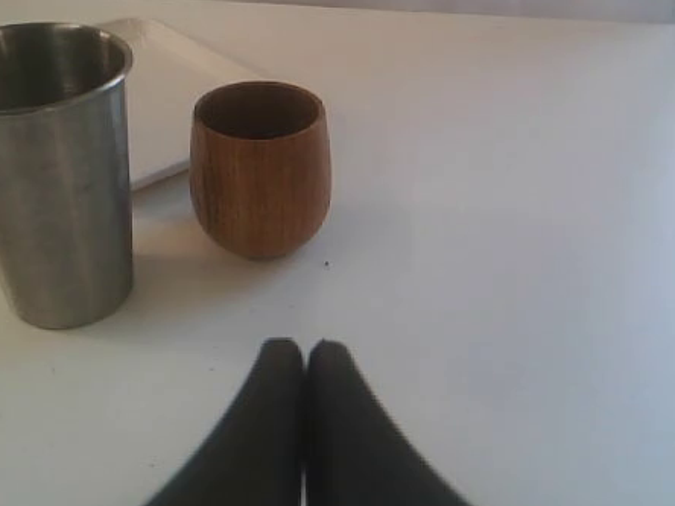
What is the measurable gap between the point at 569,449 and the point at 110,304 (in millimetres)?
213

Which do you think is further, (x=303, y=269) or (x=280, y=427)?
(x=303, y=269)

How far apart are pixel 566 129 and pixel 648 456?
10.65 inches

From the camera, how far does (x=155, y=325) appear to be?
354 millimetres

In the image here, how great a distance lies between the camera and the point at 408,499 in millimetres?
76

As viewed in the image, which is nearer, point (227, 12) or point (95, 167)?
point (95, 167)

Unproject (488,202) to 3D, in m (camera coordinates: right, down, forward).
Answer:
(0.089, -0.030, 0.445)

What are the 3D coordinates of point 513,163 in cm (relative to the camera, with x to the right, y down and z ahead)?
(11.1, -5.7, 48.3)

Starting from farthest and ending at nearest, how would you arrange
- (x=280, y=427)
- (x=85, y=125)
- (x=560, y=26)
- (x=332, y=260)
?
1. (x=560, y=26)
2. (x=332, y=260)
3. (x=85, y=125)
4. (x=280, y=427)

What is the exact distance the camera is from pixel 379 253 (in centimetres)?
40.4

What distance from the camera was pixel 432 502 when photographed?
7.7cm

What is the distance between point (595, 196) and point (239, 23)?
36.4cm

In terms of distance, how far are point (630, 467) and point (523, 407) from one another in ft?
0.145

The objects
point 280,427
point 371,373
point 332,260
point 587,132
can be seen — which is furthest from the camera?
point 587,132

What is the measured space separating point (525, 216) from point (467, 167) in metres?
0.059

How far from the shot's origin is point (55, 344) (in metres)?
0.343

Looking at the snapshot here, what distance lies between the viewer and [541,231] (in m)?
0.425

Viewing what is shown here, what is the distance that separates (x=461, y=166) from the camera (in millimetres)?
479

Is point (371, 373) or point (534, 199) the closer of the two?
point (371, 373)

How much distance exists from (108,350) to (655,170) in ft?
1.138

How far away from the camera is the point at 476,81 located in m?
0.580

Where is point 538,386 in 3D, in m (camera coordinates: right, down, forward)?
(0.086, 0.057, 0.333)

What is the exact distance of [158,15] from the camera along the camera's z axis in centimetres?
67.4
